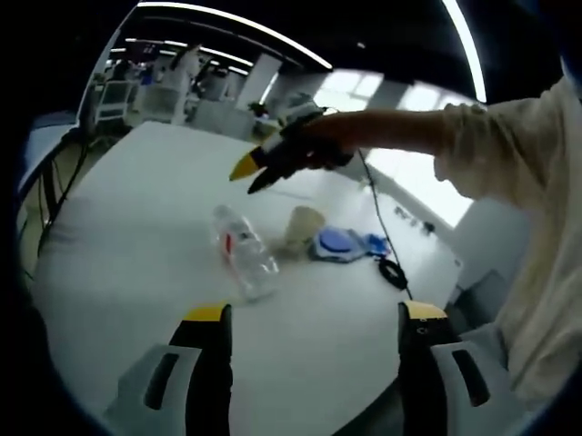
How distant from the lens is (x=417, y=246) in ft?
3.06

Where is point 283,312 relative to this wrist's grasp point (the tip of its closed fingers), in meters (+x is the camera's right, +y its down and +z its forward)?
(-0.035, 0.076, 0.133)

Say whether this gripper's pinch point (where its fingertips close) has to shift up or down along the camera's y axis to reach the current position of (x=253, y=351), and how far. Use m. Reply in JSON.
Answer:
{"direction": "down", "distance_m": 0.099}

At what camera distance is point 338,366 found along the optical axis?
0.696 feet

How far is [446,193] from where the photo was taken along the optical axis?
6.523 feet

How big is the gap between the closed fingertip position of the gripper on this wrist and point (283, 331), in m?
0.14

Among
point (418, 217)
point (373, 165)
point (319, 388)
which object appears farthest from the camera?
point (373, 165)

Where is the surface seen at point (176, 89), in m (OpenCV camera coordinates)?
(-1.456, -1.476, 1.342)

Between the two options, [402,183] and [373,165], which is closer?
[402,183]

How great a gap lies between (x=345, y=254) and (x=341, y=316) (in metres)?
0.19

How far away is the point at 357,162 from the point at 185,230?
307.6 cm

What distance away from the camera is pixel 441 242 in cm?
150.8

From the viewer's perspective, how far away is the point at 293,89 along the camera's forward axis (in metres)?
4.57

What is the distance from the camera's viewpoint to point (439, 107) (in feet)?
6.42

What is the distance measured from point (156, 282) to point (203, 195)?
0.25 metres

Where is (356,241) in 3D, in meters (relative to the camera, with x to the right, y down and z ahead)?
(0.136, 0.049, 0.547)

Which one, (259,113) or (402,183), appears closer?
(402,183)

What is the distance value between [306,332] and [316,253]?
0.609 ft

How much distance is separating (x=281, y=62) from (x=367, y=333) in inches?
245.25

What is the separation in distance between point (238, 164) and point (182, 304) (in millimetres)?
213

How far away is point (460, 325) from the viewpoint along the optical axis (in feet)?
3.19

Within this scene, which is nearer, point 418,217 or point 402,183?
point 418,217

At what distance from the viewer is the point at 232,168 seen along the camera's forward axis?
0.59 meters

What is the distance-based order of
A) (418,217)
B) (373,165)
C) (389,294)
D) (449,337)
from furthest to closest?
(373,165) → (418,217) → (389,294) → (449,337)

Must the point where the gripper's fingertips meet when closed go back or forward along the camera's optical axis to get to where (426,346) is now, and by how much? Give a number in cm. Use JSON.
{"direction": "back", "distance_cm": 6.5}

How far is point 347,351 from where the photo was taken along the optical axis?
0.24 meters

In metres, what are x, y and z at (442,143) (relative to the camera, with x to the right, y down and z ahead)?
(0.186, -0.114, 0.207)
